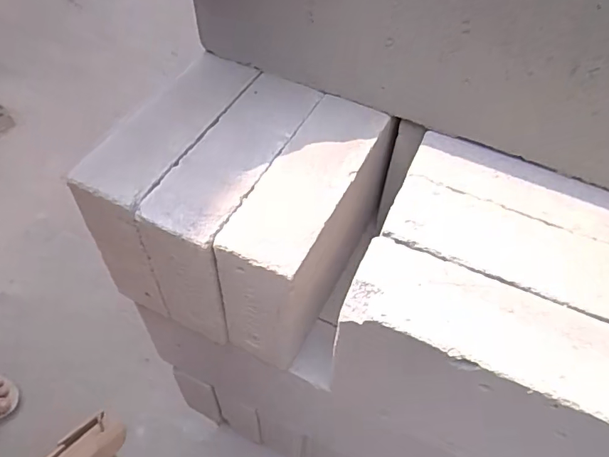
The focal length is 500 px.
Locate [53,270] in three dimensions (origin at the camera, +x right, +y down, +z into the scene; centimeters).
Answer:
(-69.0, 11.6, 137.3)

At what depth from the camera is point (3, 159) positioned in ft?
4.882

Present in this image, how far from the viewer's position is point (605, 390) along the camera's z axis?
341 mm

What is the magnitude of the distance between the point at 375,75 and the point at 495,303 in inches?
9.45

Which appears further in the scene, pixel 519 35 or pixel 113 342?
pixel 113 342

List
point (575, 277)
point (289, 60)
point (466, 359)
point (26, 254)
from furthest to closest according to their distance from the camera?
point (26, 254)
point (289, 60)
point (575, 277)
point (466, 359)

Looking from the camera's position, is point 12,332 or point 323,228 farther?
point 12,332

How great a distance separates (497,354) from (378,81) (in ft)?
0.895

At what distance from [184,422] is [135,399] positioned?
13.6cm

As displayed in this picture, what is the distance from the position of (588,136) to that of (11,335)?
1.325 metres

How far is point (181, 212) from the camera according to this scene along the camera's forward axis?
0.424 m

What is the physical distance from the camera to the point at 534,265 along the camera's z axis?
40.2 cm

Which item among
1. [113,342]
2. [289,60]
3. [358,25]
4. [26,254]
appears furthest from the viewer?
[26,254]

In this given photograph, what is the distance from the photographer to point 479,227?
1.393 ft

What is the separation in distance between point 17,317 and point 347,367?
1094 millimetres

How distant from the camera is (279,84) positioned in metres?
0.534

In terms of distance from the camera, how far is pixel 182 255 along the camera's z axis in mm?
435

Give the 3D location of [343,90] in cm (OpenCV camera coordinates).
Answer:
(4.0, -14.1, 51.3)

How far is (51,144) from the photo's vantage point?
1500 mm

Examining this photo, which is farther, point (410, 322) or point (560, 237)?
point (560, 237)

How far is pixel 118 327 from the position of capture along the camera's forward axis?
49.47 inches

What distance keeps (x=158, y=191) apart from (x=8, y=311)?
1096 millimetres

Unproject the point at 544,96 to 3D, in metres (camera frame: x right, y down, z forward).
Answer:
(0.201, -0.110, 0.419)
